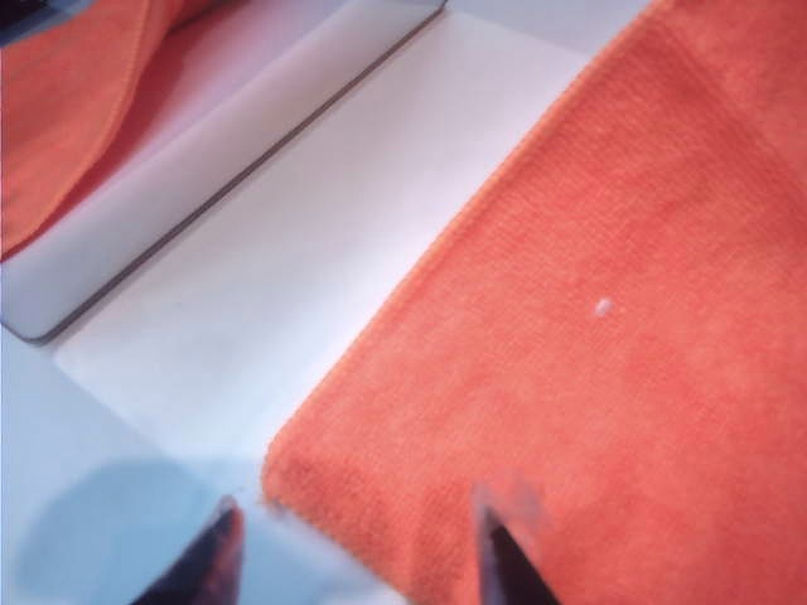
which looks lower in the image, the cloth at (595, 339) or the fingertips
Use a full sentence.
In the image, the fingertips appear lower than the cloth at (595, 339).

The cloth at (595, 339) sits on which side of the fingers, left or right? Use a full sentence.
The cloth at (595, 339) lies to the gripper's right.

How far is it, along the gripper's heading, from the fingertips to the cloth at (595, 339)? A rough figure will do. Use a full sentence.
The remaining forward travel before the fingers are even with the cloth at (595, 339) is 0.07 m.

